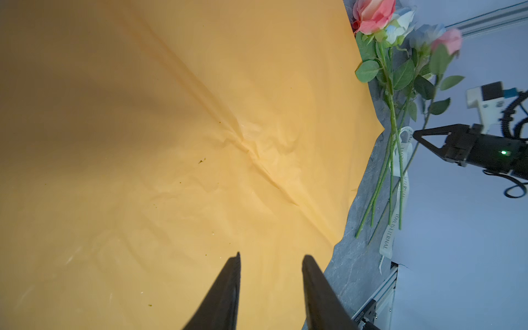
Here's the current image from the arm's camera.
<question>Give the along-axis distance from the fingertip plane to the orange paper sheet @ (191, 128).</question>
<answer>Approximately 3.7 in</answer>
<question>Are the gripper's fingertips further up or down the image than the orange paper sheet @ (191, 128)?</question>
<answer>Down</answer>
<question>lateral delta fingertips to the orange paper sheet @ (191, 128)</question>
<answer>2.5 in to the left</answer>
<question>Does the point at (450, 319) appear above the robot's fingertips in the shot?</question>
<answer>No</answer>
